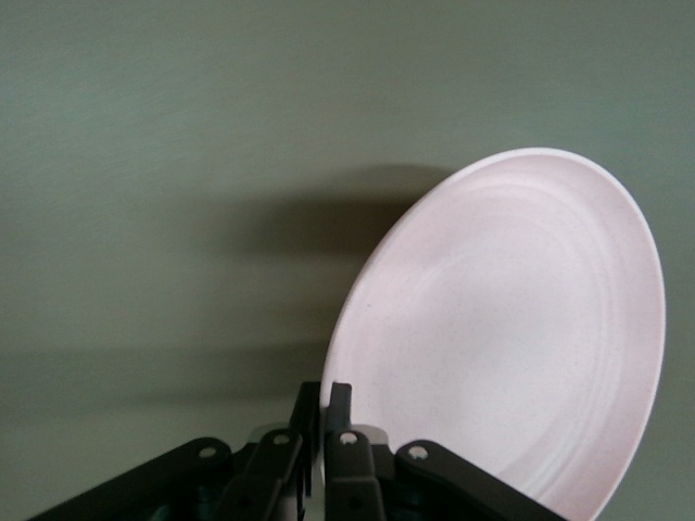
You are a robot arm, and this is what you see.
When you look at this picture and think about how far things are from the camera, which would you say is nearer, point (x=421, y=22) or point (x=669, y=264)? Point (x=421, y=22)
